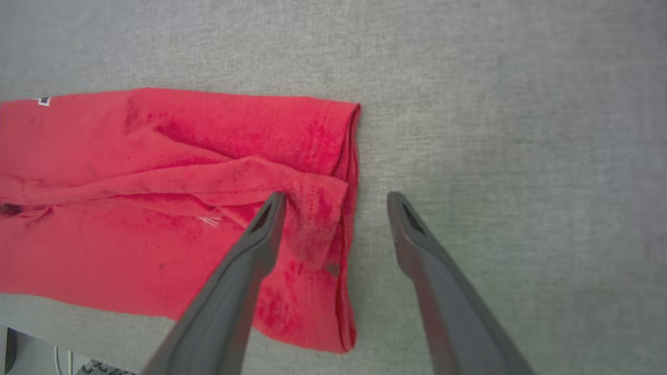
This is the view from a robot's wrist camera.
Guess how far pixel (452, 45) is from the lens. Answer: Approximately 12 cm
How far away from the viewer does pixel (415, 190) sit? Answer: Approximately 12 cm
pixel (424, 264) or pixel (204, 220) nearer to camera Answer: Pixel (424, 264)
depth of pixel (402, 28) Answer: Approximately 13 cm
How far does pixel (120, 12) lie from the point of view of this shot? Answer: Approximately 18 cm
